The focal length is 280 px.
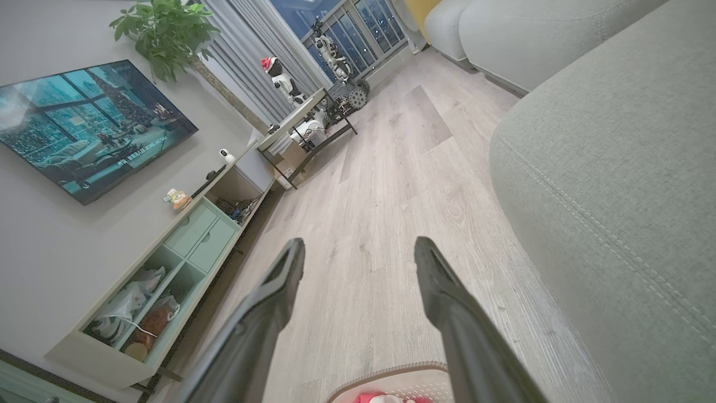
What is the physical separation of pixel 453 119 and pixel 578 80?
105.6 centimetres

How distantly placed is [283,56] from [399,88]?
1645 millimetres

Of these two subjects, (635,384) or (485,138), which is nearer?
(635,384)

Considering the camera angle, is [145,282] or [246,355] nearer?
[246,355]

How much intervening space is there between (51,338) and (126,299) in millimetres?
332

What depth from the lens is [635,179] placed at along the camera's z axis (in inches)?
8.90

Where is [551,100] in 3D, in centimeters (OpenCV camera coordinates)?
(26.1, -13.8, 37.3)

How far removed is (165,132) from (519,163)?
8.227 ft

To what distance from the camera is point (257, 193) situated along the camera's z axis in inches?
88.51

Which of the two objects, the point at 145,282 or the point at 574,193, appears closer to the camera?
the point at 574,193

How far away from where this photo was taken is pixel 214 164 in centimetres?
243.8

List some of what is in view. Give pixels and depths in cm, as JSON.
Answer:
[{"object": "television", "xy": [94, 125], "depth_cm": 174.6}]

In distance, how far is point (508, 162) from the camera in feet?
1.220

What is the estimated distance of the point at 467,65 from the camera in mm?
1613

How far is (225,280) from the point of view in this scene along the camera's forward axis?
1886mm

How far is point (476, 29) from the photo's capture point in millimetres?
1112

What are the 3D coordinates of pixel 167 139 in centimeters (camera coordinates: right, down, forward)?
(-145.7, -48.6, 212.7)

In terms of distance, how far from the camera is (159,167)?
2.038 m
